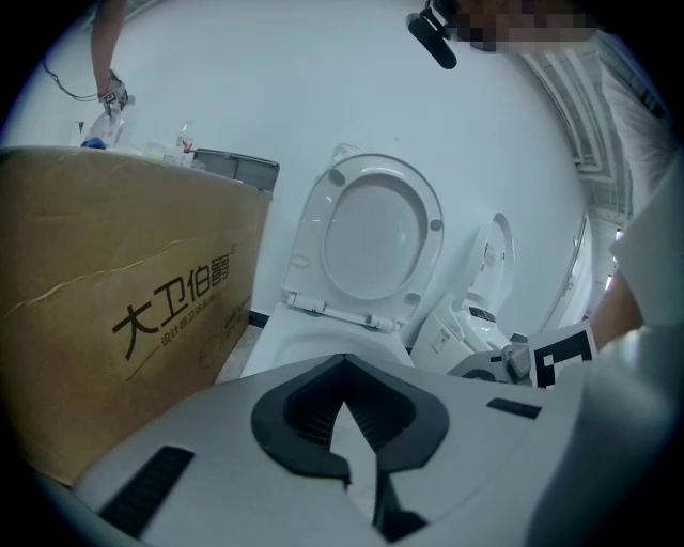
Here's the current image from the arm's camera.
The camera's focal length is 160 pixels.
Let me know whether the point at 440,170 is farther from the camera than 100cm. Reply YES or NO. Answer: NO.
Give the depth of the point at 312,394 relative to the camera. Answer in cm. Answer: 7cm.
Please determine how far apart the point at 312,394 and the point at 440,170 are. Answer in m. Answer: 0.88m.
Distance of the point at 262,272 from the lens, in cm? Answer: 68cm.
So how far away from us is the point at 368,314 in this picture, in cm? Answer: 42cm.
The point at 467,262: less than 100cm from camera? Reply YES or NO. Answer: YES.
